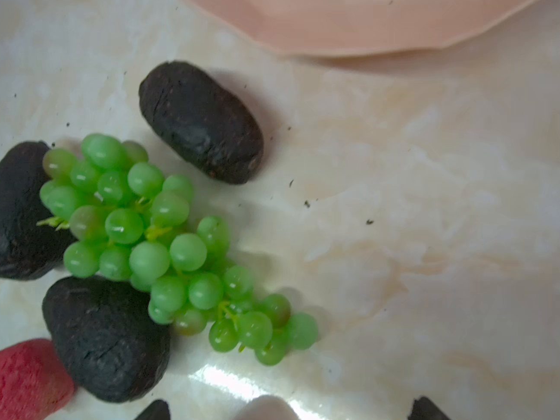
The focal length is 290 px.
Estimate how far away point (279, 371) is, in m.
0.177
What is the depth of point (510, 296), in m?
0.153
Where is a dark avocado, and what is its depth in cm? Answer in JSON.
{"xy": [194, 113], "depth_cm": 16.1}
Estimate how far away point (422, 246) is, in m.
0.166
